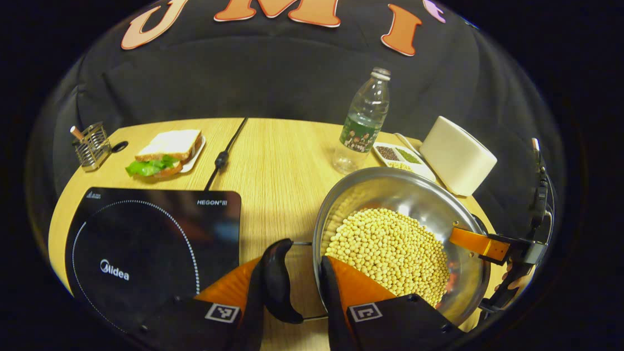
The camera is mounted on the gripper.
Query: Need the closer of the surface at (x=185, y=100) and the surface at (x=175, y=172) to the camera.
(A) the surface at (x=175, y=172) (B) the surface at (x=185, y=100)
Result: A
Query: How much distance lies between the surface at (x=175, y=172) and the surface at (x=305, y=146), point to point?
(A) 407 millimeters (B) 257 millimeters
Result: B
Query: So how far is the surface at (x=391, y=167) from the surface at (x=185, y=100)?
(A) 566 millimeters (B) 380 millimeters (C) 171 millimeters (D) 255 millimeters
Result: A
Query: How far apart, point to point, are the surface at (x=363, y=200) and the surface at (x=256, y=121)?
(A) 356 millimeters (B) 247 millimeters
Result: A
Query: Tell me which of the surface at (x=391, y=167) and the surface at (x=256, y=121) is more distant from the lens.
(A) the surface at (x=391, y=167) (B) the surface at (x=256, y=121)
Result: B
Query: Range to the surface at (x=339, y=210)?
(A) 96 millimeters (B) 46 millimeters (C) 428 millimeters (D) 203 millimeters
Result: D
